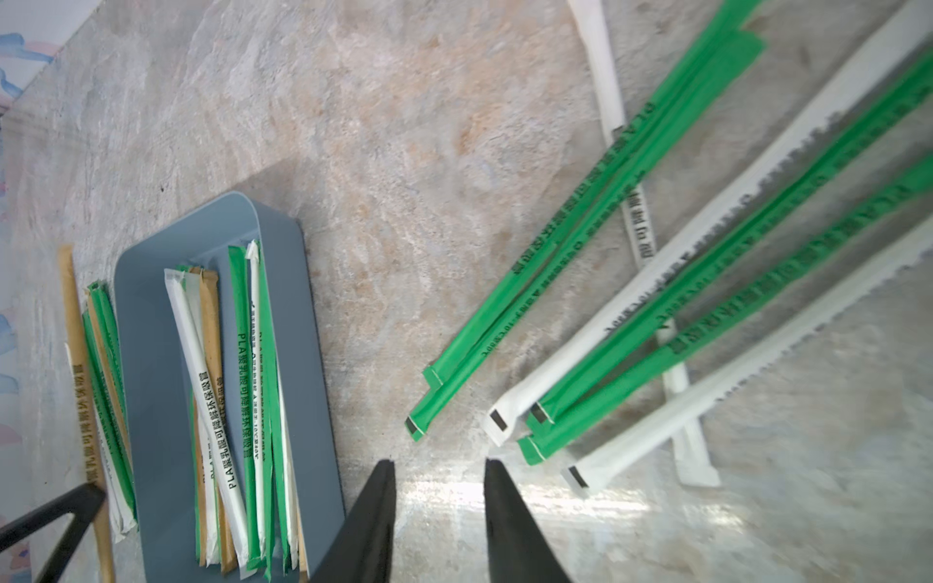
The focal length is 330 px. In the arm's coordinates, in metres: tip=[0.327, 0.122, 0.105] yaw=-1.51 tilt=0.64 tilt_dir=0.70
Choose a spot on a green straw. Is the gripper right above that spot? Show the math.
Green straw: pixel (552, 436)
Going straight down, the gripper lands at: (511, 404)
Offset right in the image ≈ 0.019 m
Offset up in the image ≈ -0.012 m
Image right, in the arm's axes = (cos(yaw), sin(yaw)) = (cos(-1.51), sin(-1.51)) = (0.061, -0.998)
Image up, in the arm's axes = (-sin(yaw), cos(yaw)) = (0.998, 0.061)
Move = offset right · image right + offset up · image up = 0.019 · (0.061, -0.998) + (-0.012) · (0.998, 0.061) = (-0.011, -0.020) m
Target = tip + move = (0.327, 0.122) + (-0.011, -0.020) = (0.316, 0.102) m
Length of the move = √((-0.011)² + (-0.020)²) = 0.023 m
Lined up (within 0.02 m)? 0.023 ≥ 0.02, so no
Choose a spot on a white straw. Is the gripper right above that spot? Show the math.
White straw: pixel (588, 476)
Going straight down, the gripper lands at: (511, 404)
Offset right in the image ≈ 0.035 m
Offset up in the image ≈ -0.029 m
Image right, in the arm's axes = (cos(yaw), sin(yaw)) = (cos(-1.51), sin(-1.51)) = (0.061, -0.998)
Image up, in the arm's axes = (-sin(yaw), cos(yaw)) = (0.998, 0.061)
Move = offset right · image right + offset up · image up = 0.035 · (0.061, -0.998) + (-0.029) · (0.998, 0.061) = (-0.027, -0.037) m
Target = tip + move = (0.327, 0.122) + (-0.027, -0.037) = (0.300, 0.085) m
Length of the move = √((-0.027)² + (-0.037)²) = 0.046 m
Lined up (within 0.02 m)? 0.046 ≥ 0.02, so no
